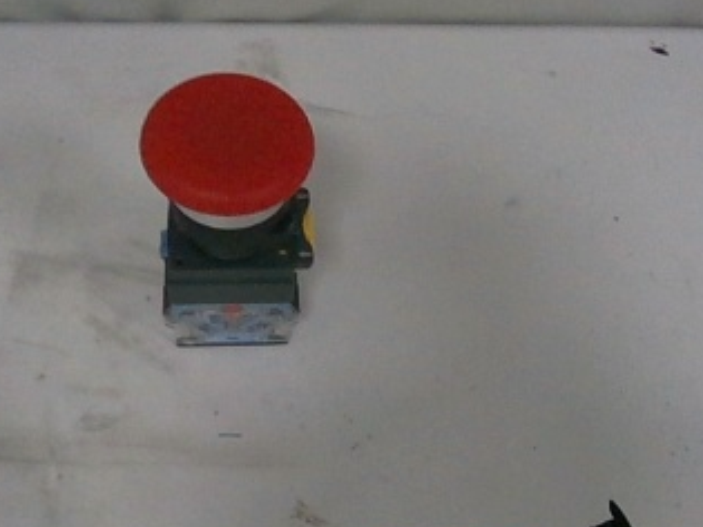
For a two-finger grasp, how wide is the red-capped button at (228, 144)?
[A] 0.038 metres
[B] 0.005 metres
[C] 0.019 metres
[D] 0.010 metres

A

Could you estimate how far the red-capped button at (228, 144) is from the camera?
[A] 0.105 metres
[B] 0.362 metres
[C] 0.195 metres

C

